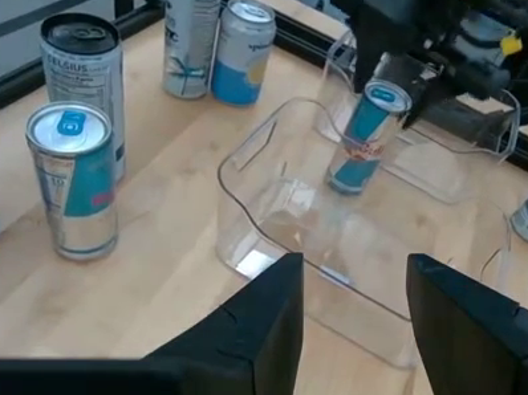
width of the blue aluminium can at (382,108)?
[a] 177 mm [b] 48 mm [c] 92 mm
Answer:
b
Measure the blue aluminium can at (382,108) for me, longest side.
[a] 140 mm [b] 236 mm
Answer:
a
